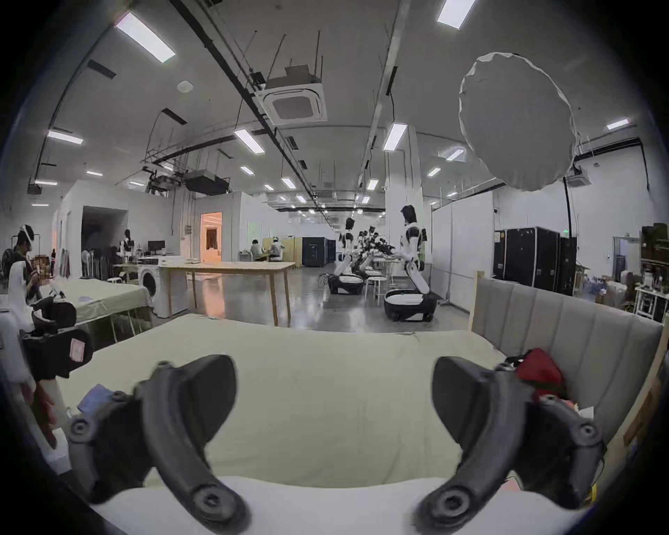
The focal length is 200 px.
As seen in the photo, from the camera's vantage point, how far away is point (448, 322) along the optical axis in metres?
2.31

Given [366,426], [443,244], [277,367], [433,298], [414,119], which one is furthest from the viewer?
[414,119]

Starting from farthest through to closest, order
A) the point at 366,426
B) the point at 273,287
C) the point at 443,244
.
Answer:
the point at 443,244 → the point at 273,287 → the point at 366,426

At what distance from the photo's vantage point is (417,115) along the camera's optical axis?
452.3cm

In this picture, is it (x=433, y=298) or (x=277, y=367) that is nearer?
(x=277, y=367)

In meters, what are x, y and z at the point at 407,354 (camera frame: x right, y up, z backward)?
(0.346, -0.412, -0.849)

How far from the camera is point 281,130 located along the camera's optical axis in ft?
18.67

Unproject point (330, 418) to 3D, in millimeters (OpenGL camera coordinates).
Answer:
(-11, -442, -472)

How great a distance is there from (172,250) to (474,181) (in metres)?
13.49

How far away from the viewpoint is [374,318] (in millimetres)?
2628

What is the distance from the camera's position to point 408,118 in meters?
4.76

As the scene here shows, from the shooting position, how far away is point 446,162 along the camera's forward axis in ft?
22.18

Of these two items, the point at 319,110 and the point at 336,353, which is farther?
the point at 319,110

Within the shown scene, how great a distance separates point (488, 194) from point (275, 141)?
15.280 ft

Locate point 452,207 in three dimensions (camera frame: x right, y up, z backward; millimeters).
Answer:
(2043, 1053, -2932)

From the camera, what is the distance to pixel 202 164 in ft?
20.38

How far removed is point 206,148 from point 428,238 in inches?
345.39

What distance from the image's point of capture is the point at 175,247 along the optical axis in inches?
237.26

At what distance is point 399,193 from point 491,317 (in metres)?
5.59

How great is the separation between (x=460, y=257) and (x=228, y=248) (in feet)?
23.80

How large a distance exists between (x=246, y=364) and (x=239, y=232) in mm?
6914

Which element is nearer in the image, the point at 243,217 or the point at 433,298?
the point at 433,298

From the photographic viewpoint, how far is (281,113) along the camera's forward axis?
102.69 inches
